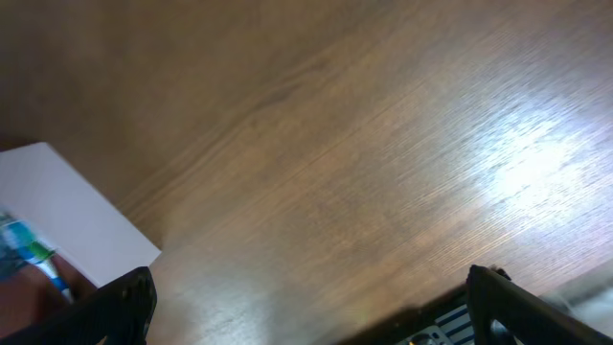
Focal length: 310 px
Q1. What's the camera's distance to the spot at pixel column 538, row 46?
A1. 11.5 in

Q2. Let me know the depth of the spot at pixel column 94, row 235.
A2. 13.3 in

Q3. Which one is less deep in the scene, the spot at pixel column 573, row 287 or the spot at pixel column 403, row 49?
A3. the spot at pixel column 403, row 49

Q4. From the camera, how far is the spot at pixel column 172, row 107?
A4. 13.4 in

